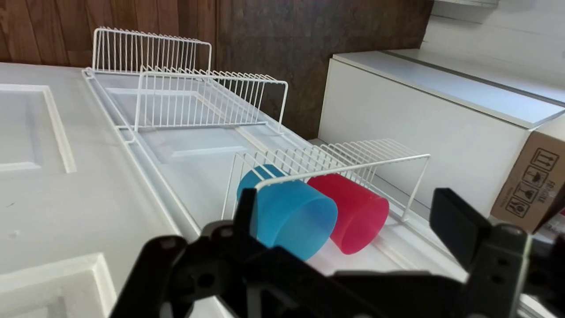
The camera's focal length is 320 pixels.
[request] How much further from the lens than the surface at [436, 256] is the surface at [407, 196]? (Unit: inches) Leave out the unit.
[reply] 27.2
[request] Is the gap between the camera and the surface at [536, 35] smaller than 20 in?
[reply] No.
[request] I want to know how far the surface at [118, 74] is from the camera. (Unit: inches) Leave out the unit.
[reply] 33.1
[request] From this vantage point, how far off is the surface at [342, 268]? (Unit: inches) Leave out the unit.
[reply] 14.8
[request] What distance is the surface at [10, 303] from the camera at? (Unit: inches) Leave out the unit.
[reply] 10.3
[request] Tell me the distance from the camera to the surface at [306, 71]. (Unit: inches) Leave out the unit.
[reply] 49.6
[request] I'd like to know the distance between the surface at [118, 74] and the surface at [306, 71]. (Unit: inches) Leave out the unit.
[reply] 26.6
